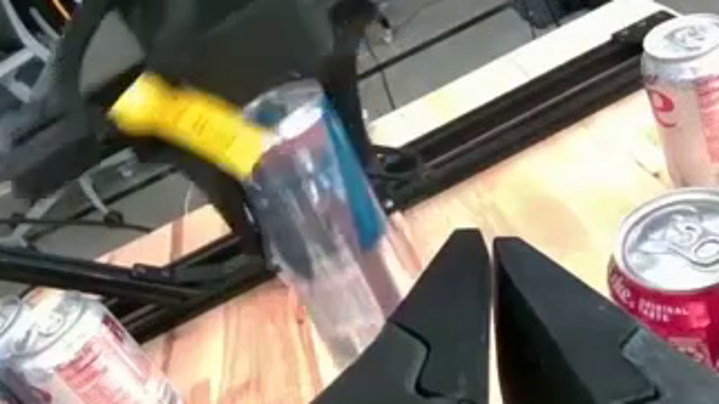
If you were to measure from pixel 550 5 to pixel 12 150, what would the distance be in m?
2.749

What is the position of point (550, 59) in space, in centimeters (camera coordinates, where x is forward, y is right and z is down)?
(72.4, 19.8, -14.8)

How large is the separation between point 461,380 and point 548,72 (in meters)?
0.673

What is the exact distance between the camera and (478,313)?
77mm

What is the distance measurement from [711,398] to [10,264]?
62.9 centimetres

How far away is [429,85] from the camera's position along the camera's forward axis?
2.686 metres

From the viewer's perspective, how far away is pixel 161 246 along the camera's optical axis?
783 mm

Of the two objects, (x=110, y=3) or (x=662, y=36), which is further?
(x=662, y=36)

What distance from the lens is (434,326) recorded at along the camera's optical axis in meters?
0.074

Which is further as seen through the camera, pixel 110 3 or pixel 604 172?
pixel 604 172

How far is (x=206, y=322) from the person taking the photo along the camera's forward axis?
2.138 feet

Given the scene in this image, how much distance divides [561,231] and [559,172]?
7.3 centimetres

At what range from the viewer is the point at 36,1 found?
281.9 cm

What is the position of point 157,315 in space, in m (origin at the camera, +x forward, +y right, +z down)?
(0.664, -0.174, 0.098)

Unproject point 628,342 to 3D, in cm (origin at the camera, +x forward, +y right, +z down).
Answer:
(6.9, 2.6, 1.4)

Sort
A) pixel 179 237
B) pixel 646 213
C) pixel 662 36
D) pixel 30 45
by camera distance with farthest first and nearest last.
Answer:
1. pixel 30 45
2. pixel 179 237
3. pixel 662 36
4. pixel 646 213

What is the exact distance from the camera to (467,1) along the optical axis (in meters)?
3.180

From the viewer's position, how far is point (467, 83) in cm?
76.7

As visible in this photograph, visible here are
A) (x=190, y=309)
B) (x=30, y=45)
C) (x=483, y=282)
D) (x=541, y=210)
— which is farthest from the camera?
(x=30, y=45)

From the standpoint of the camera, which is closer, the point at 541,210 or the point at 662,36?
the point at 662,36

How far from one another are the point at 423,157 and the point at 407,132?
0.214ft

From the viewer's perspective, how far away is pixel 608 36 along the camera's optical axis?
2.320 ft

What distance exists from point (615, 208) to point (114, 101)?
1.289ft
